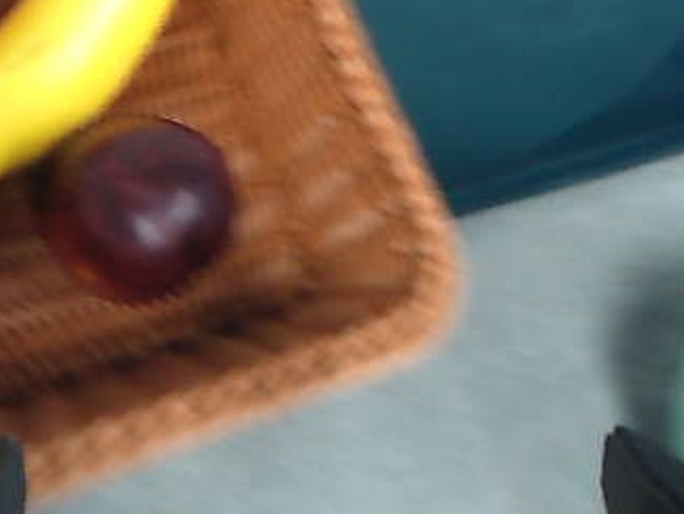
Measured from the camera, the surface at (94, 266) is 292 millimetres away.
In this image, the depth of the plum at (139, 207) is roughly 284 millimetres.
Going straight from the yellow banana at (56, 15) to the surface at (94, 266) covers 87 millimetres.
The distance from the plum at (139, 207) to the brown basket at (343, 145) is 83 millimetres.
